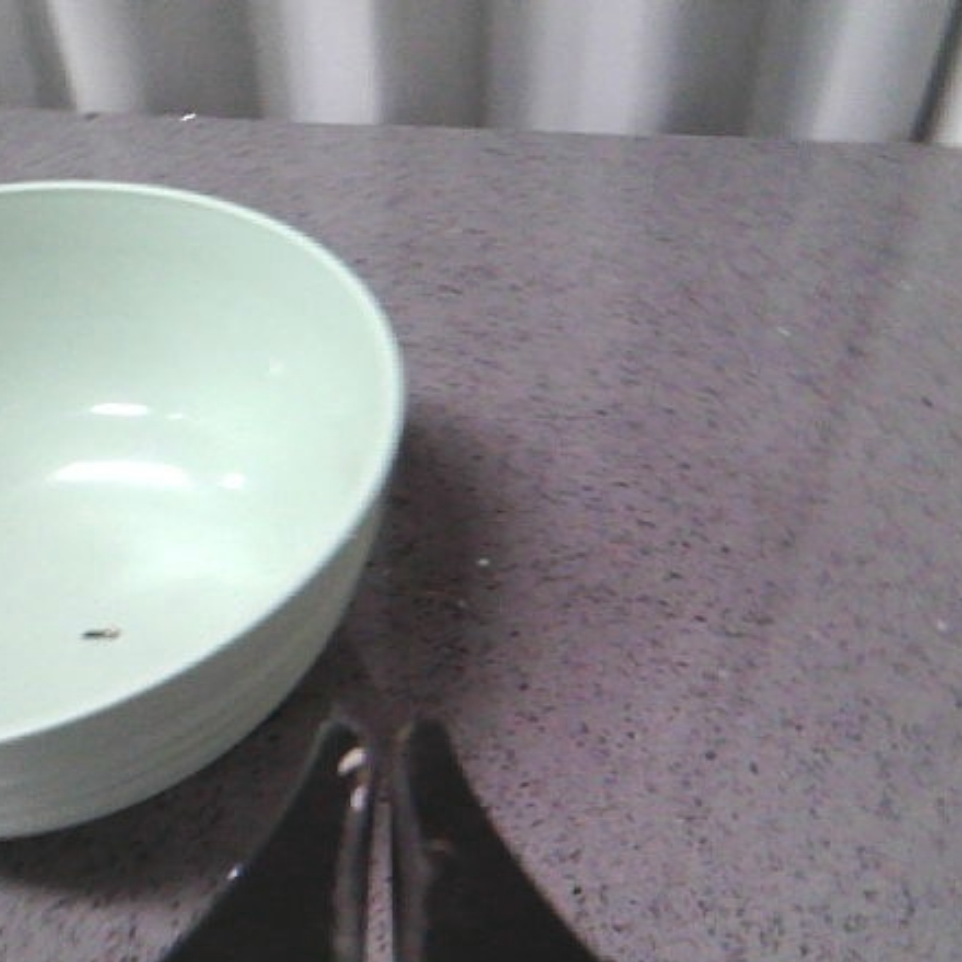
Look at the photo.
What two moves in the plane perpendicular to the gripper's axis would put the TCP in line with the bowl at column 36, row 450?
10.7 cm left, then 3.2 cm down

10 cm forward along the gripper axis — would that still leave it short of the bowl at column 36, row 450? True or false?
true

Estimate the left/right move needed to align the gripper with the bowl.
10.7 cm left

